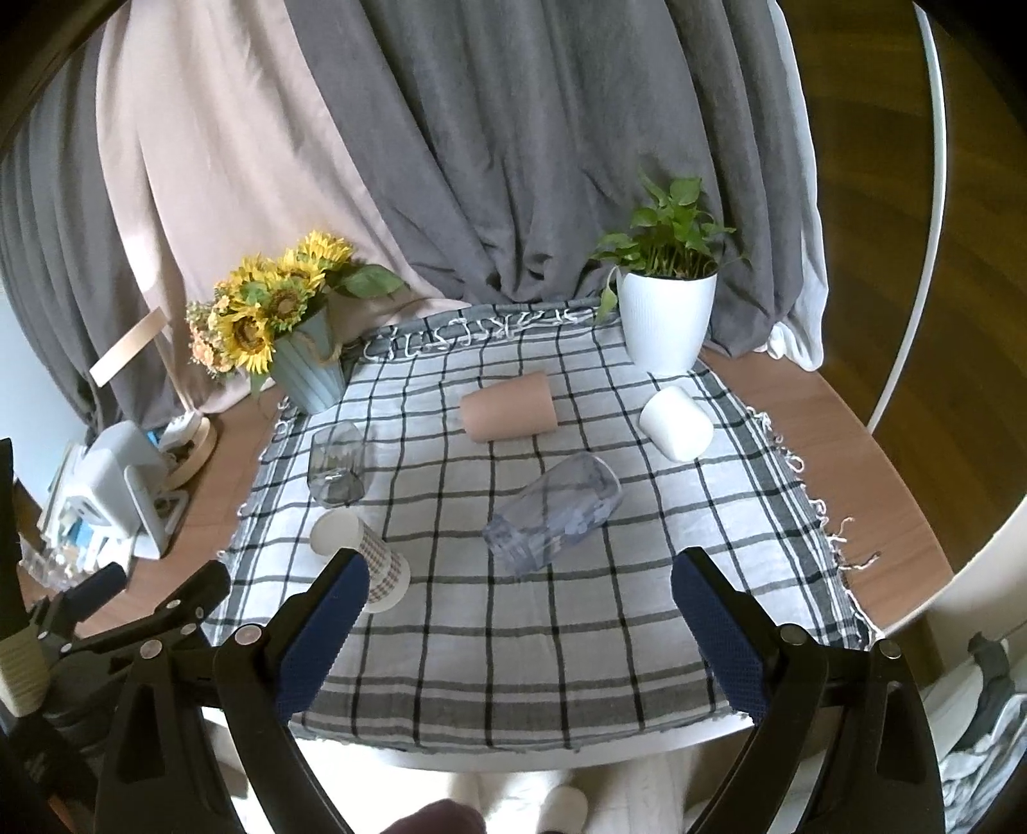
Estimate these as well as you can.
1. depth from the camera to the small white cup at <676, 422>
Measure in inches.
~15.3 in
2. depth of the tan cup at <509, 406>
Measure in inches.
~17.4 in
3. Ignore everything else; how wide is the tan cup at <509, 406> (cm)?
~6.8 cm
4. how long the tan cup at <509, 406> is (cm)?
~10.6 cm
